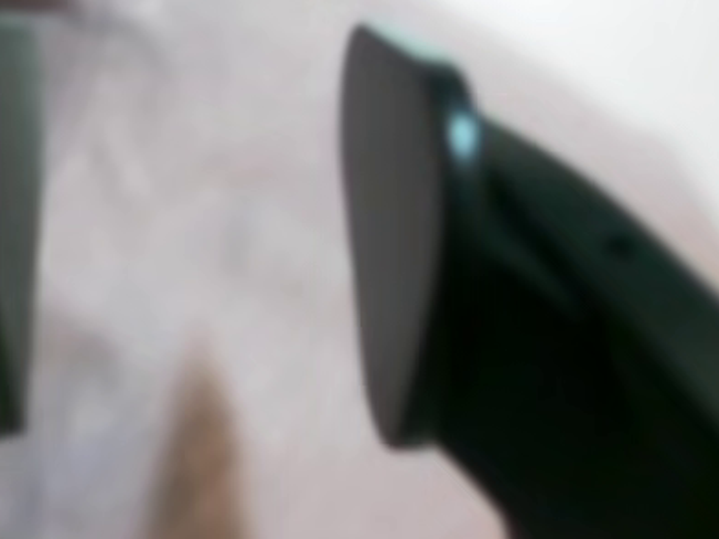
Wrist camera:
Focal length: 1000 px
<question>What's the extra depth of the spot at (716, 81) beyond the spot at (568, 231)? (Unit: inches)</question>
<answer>5.6 in</answer>
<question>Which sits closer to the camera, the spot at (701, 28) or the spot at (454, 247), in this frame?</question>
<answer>the spot at (454, 247)</answer>
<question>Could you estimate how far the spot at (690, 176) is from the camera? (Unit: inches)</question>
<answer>8.8 in</answer>
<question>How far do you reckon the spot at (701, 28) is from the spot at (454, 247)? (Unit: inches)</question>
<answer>6.3 in</answer>
